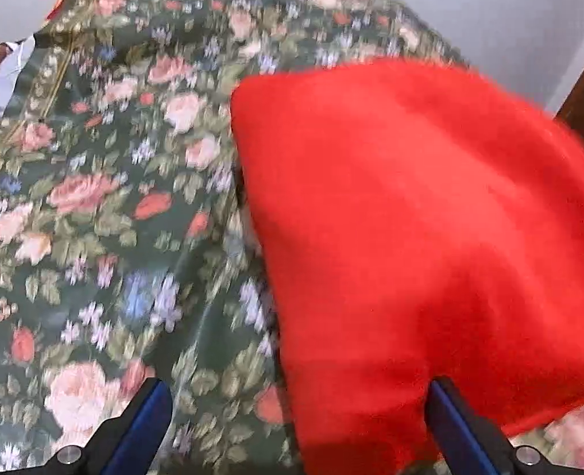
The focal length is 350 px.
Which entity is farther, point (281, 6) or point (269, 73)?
point (281, 6)

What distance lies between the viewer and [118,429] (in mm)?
72

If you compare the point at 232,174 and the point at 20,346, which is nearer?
the point at 20,346

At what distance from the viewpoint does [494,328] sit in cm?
10.4

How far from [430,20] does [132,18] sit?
1.388 meters

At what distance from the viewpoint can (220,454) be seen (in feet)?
0.427

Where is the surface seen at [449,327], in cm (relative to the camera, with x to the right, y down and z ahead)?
(5.2, 2.8, 10.5)

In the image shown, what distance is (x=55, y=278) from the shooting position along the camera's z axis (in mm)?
184

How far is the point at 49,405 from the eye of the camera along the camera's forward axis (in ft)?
0.433

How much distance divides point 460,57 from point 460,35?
44.80 inches

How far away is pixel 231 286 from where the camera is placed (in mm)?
188

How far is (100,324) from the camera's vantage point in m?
0.174

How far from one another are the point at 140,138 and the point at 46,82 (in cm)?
19.3

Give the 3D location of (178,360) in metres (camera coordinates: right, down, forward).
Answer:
(-0.059, 0.062, 0.167)

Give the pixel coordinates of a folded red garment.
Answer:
[422, 240]

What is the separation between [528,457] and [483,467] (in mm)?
12

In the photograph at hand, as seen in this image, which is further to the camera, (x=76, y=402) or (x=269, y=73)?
(x=269, y=73)

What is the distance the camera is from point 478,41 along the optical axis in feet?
4.414

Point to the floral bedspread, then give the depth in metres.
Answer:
(66, 274), 0.188 metres
